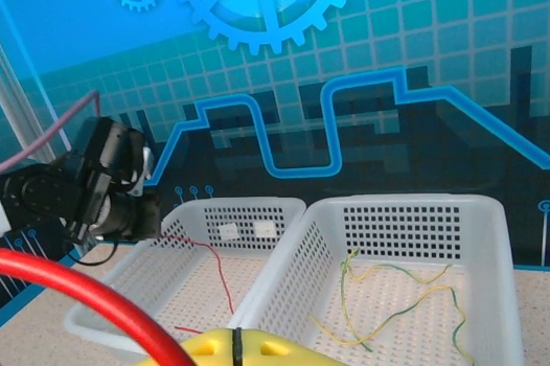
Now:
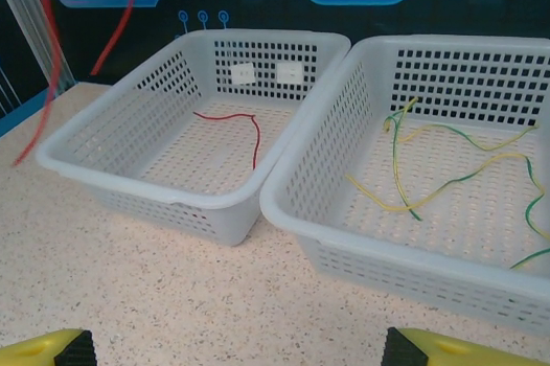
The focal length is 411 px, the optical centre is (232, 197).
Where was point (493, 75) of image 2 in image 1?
[417, 222]
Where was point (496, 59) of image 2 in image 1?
[416, 210]
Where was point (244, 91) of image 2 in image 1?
[231, 245]
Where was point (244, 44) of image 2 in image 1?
[226, 209]
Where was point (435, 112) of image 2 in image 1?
[382, 252]
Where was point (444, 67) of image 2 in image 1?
[380, 218]
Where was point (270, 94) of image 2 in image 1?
[252, 246]
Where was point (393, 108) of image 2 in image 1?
[350, 251]
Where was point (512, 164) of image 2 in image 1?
[442, 295]
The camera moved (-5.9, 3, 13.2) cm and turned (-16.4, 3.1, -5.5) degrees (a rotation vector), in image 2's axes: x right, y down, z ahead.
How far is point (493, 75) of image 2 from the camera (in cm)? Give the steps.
Same point in image 1: (417, 222)
Lens distortion: small
With the camera's turn undone = (417, 222) rotated by (16.4, -3.1, 5.5) degrees = (396, 120)
Parallax in x = 396 - 493 = -97 px
Pixels from centre = 396 - 232 = 164 px
Depth = (focal length * move right - pixels from centre * move ahead) / parallax = (411 * (-5.9) - 164 * 13.2) / (-97) = (-2424.9 - 2164.8) / (-97) = -4589.7 / (-97) = 47.3 cm
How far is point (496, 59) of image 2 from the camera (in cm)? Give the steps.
Same point in image 1: (416, 210)
Lens distortion: small
With the camera's turn undone = (416, 210) rotated by (16.4, -3.1, 5.5) degrees = (398, 108)
Parallax in x = 398 - 496 = -98 px
Pixels from centre = 398 - 232 = 166 px
Depth = (focal length * move right - pixels from centre * move ahead) / parallax = (411 * (-5.9) - 166 * 13.2) / (-98) = (-2424.9 - 2191.2) / (-98) = -4616.1 / (-98) = 47.1 cm
